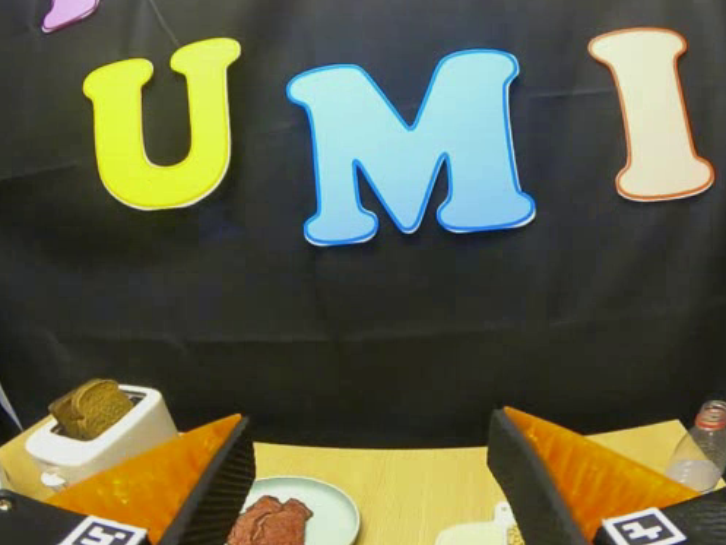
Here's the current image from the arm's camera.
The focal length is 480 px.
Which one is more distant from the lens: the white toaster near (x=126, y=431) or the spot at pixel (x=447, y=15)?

The spot at pixel (x=447, y=15)

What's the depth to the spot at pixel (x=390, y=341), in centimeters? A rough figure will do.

About 70 centimeters

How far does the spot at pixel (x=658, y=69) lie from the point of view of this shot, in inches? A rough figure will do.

About 22 inches

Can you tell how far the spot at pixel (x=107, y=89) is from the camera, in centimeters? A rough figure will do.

About 68 centimeters

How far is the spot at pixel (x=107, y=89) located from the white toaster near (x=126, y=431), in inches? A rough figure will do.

About 25 inches

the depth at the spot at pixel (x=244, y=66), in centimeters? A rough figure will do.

About 65 centimeters

